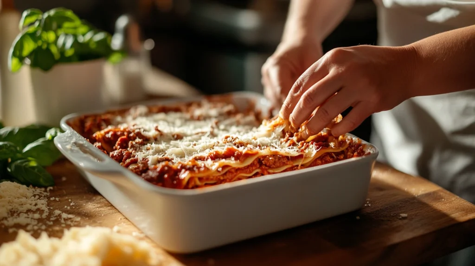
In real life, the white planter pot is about 113 millimetres long.
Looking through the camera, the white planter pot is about 1063 millimetres away.
